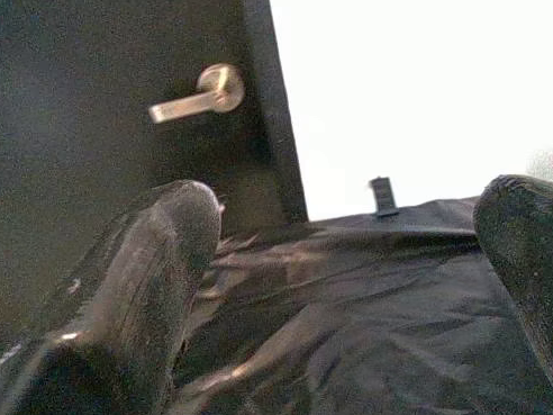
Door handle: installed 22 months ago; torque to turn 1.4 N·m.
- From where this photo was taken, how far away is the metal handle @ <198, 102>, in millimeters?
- Approximately 627 millimeters
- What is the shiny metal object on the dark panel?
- It is a lever-style door handle.
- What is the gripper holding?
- Nothing clearly held
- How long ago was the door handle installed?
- 22 months ago
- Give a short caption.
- Gripper over black fabric near a door
